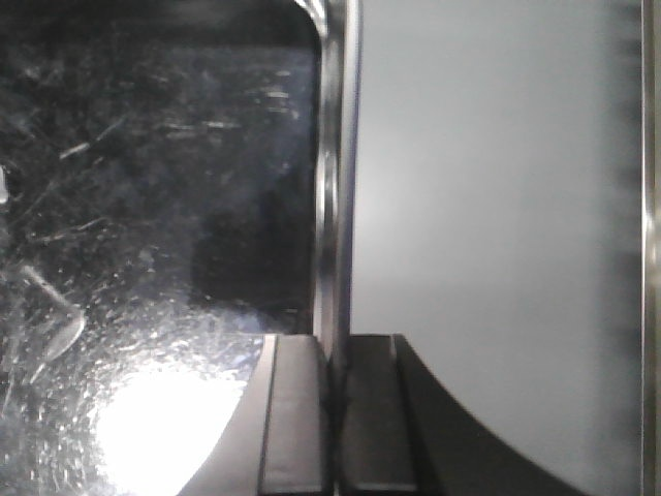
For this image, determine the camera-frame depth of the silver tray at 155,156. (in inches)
Approximately 6.3 inches
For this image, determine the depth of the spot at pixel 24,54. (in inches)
Approximately 6.4 inches
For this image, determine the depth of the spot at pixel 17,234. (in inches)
Approximately 6.3 inches
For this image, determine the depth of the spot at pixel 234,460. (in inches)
Approximately 2.9 inches
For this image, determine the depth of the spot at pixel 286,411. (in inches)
Approximately 3.4 inches
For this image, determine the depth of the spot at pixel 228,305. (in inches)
Approximately 6.2 inches
